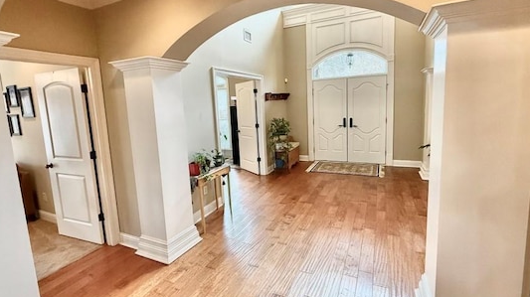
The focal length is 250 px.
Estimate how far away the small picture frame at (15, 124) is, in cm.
347.9
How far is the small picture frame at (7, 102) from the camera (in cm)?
343.9
